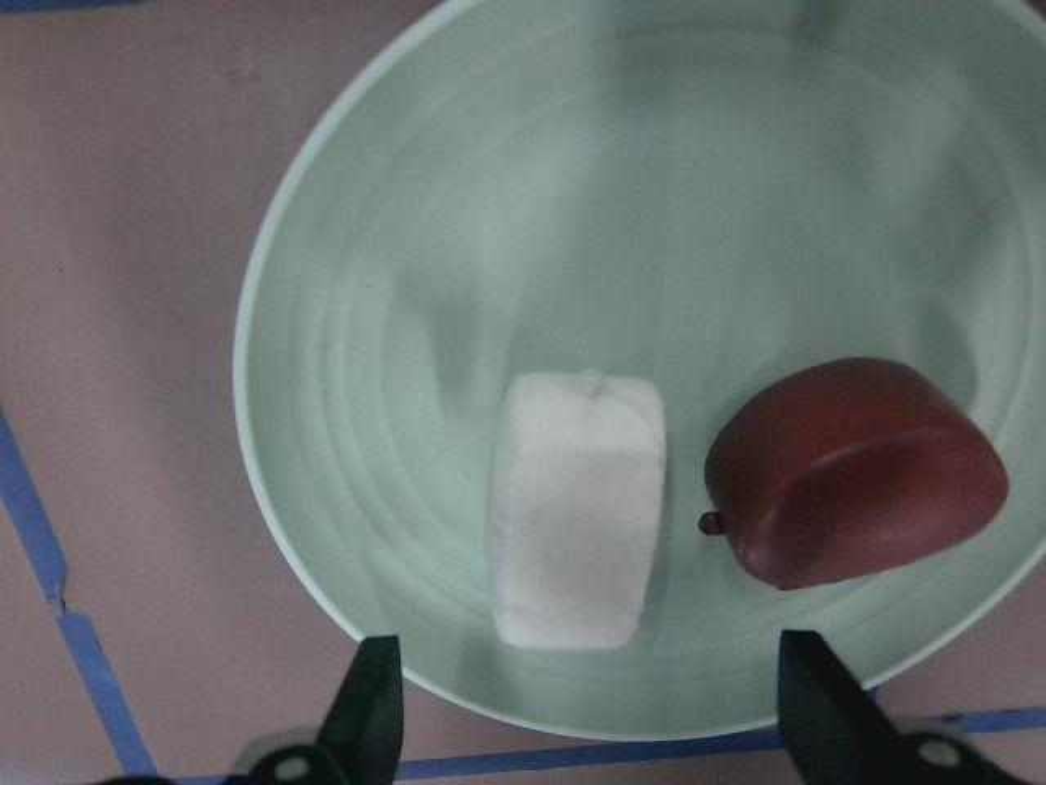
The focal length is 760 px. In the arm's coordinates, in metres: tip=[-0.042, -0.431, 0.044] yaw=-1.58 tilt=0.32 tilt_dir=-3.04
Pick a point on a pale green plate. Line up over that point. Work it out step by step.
Pale green plate: at (706, 200)
Spot straight below the gripper: (581, 636)
Gap right in the image ≈ 0.031 m
Gap up in the image ≈ 0.087 m
Image right, in the arm's axes = (cos(yaw), sin(yaw)) = (cos(-1.58), sin(-1.58)) = (-0.009, -1.000)
Image up, in the arm's axes = (-sin(yaw), cos(yaw)) = (1.000, -0.009)
Move = gap right · image right + gap up · image up = 0.031 · (-0.009, -1.000) + 0.087 · (1.000, -0.009) = (0.087, -0.032) m
New position = tip + move = (-0.042, -0.431) + (0.087, -0.032) = (0.045, -0.463) m
Distance to move = √(0.087² + (-0.032)²) = 0.093 m
Lined up already (within 0.02 m)? 0.093 ≥ 0.02, so no
